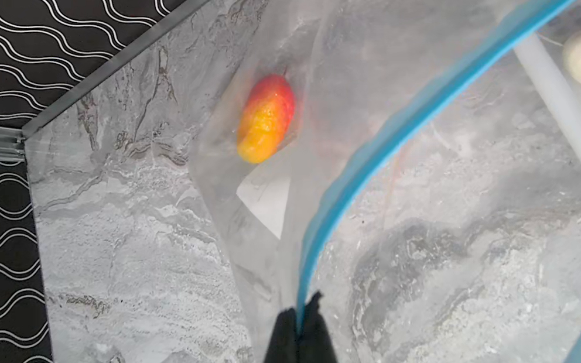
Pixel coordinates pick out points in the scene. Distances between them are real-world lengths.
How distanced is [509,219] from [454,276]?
60 millimetres

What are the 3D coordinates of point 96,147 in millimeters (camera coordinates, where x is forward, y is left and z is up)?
(508, 244, 44)

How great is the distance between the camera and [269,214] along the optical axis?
1.293ft

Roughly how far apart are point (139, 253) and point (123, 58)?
0.798 feet

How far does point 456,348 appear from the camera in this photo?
322 millimetres

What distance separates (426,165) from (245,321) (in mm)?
220

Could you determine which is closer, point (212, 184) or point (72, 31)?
point (212, 184)

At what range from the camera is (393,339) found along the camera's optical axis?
343mm

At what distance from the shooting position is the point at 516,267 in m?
0.304

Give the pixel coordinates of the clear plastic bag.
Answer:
(392,26)

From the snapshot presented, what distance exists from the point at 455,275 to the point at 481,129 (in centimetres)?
11.1

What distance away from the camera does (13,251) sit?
0.586 m

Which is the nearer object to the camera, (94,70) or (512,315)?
(512,315)

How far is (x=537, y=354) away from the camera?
0.298 metres

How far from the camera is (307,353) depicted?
88 mm

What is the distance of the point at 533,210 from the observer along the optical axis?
298mm

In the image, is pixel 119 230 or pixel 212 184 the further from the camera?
pixel 119 230

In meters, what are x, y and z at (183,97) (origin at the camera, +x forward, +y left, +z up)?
(0.450, 0.123, 0.093)
